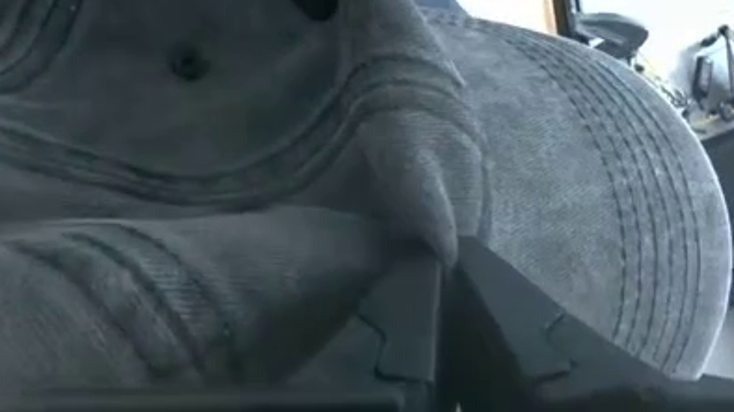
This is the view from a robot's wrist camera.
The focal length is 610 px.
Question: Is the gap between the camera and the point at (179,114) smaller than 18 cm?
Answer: Yes.

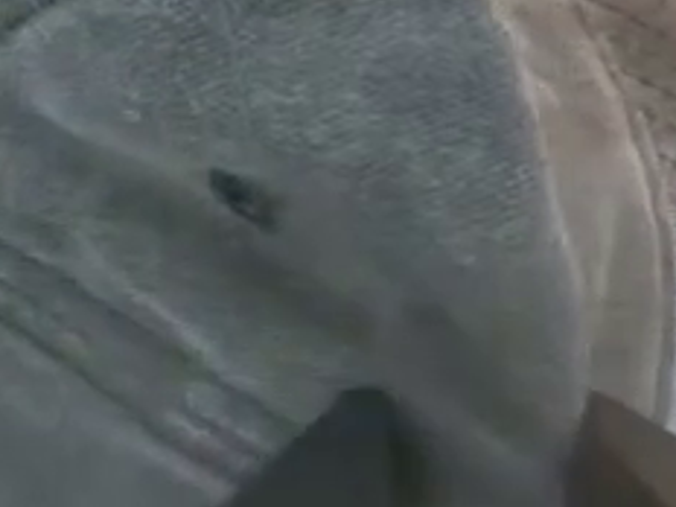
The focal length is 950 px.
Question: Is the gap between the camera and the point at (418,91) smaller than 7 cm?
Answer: No.

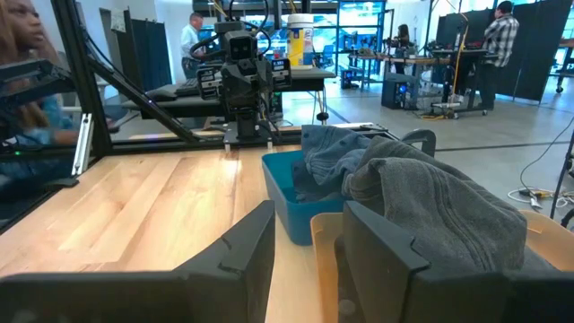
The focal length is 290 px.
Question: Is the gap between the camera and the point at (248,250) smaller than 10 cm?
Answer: Yes.

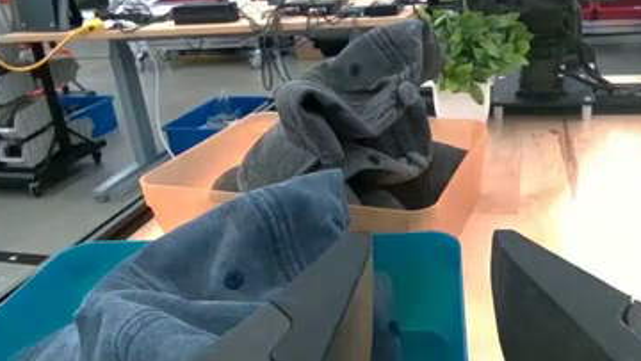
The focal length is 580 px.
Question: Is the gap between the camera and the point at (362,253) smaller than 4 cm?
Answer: No.

